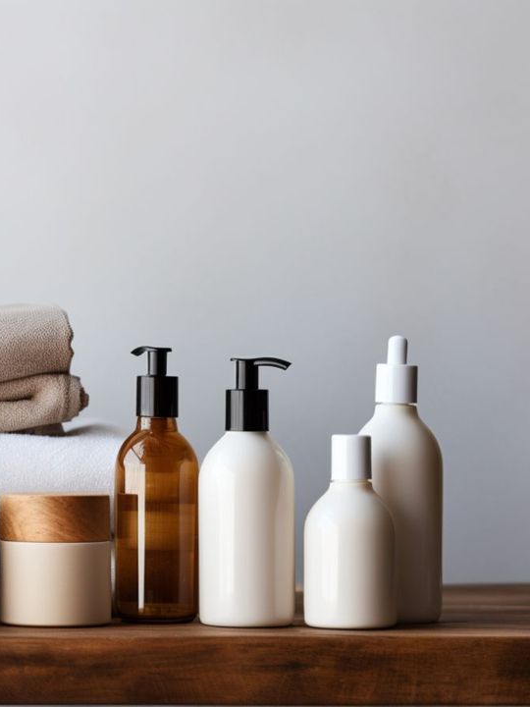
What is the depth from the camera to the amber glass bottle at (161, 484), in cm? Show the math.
Edge pixels: (156, 347), (156, 622)
Actual size across the view ≈ 18.0 cm
Apparent size = 622 - 347 = 275 px
Focal length ≈ 2450 px
Depth = focal length * actual size / apparent size = 2450 * 18.0 / 275 = 160.4 cm
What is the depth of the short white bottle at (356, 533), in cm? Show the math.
Edge pixels: (350, 435), (350, 630)
Actual size across the view ≈ 12.4 cm
Apparent size = 630 - 435 = 195 px
Depth = focal length * actual size / apparent size = 2450 * 12.4 / 195 = 155.8 cm
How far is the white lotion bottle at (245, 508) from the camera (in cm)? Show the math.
Edge pixels: (247, 358), (245, 627)
Actual size across the view ≈ 17.2 cm
Apparent size = sqrt((247 - 245)^2 + (627 - 358)^2) = 269 px
Depth = focal length * actual size / apparent size = 2450 * 17.2 / 269 = 156.7 cm
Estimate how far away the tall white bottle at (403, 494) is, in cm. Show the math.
Edge pixels: (387, 342), (441, 610)
Actual size across the view ≈ 17.8 cm
Apparent size = sqrt((441 - 387)^2 + (610 - 342)^2) = 273 px
Depth = focal length * actual size / apparent size = 2450 * 17.8 / 273 = 159.7 cm
